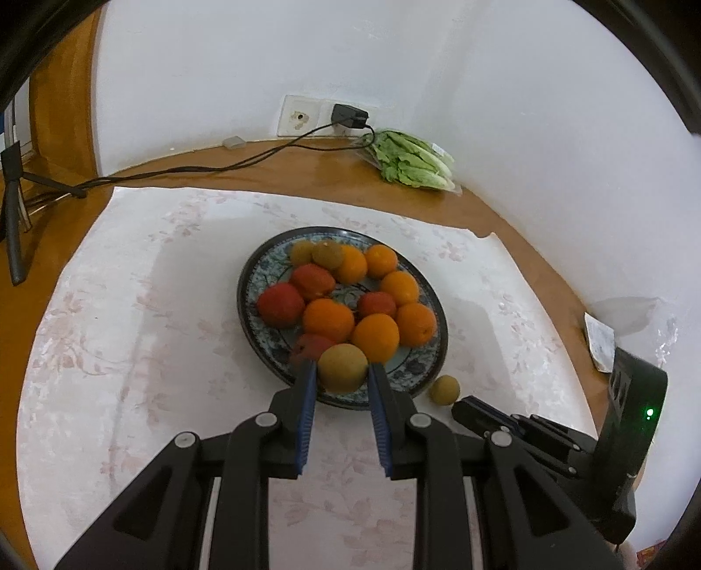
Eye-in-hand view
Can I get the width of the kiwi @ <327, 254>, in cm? 2.6
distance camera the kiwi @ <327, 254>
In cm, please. 20.4
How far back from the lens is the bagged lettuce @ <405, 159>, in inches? 17.4
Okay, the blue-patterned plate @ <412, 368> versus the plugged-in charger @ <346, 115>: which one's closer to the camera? blue-patterned plate
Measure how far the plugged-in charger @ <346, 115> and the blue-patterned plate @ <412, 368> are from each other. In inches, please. 19.1
